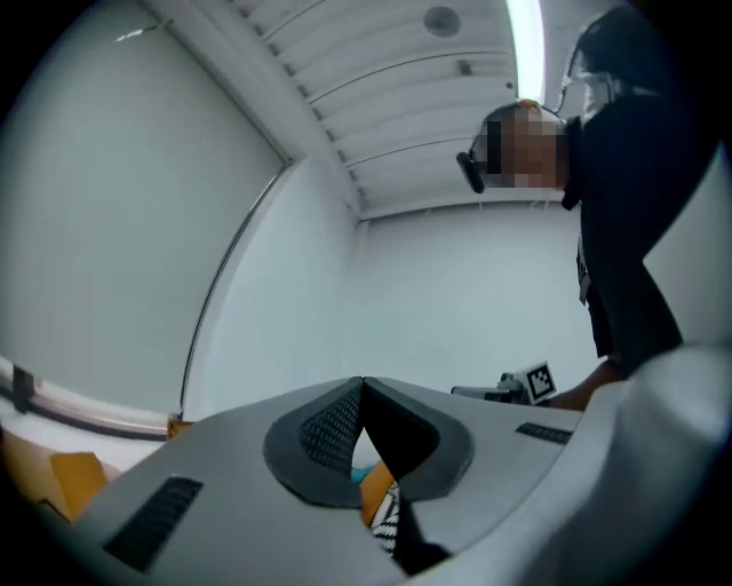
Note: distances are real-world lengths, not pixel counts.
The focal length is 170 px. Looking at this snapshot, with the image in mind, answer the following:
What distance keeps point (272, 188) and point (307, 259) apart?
601 millimetres

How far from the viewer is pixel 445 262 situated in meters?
1.381

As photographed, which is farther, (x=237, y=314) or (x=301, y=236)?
(x=301, y=236)

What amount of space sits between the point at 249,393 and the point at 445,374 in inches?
48.89

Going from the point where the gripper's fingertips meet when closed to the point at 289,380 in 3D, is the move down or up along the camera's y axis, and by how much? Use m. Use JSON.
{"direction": "down", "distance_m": 0.547}

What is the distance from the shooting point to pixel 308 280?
125.2 cm

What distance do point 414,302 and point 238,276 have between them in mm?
1222

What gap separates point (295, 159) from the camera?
1.198 m

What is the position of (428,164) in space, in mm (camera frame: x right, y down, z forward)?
(617, -1192, 1328)

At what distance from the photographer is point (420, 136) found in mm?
1114

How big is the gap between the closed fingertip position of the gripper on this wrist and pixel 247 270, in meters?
0.964

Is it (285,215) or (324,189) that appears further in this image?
(324,189)

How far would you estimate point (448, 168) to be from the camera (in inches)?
51.74

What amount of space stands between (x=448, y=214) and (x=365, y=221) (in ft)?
3.015

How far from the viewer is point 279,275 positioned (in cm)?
102.2

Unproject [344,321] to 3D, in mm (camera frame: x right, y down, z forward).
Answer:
(-152, 257, 1540)

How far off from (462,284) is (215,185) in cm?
181.7

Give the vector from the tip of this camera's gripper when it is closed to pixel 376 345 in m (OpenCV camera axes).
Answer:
(0.114, 0.370, 1.244)

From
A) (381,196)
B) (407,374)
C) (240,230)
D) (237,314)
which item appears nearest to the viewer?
(237,314)

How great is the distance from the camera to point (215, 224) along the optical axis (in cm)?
76.7

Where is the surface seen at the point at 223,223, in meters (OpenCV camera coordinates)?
(-0.804, -0.402, 0.810)

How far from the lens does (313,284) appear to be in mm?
1308

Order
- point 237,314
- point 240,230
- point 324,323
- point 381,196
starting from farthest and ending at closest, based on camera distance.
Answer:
point 381,196
point 324,323
point 240,230
point 237,314

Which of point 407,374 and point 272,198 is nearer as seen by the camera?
point 272,198

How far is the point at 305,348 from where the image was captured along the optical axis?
1.214 meters

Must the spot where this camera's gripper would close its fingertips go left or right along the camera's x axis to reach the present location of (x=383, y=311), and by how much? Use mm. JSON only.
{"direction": "right", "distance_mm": 177}

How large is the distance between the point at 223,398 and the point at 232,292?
54.5 centimetres
